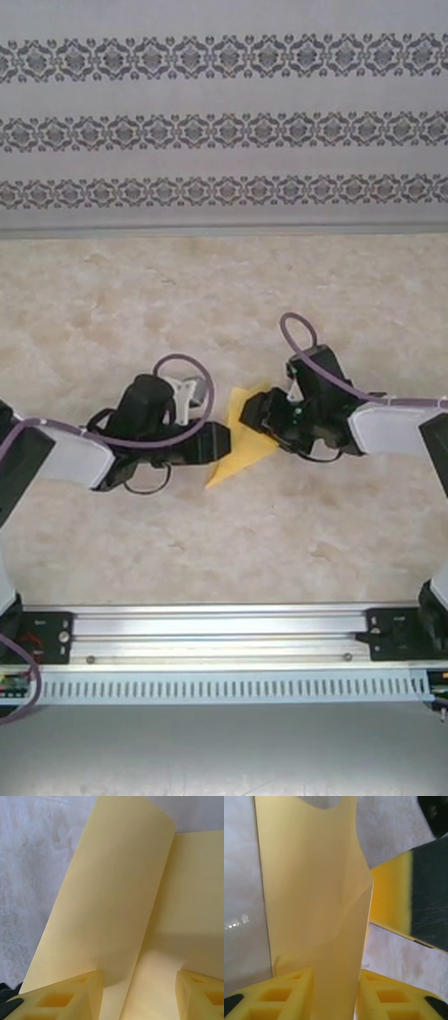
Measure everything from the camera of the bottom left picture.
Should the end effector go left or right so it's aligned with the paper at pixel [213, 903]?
right
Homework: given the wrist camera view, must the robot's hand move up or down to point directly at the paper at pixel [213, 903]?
up
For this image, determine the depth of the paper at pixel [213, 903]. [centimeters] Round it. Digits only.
7
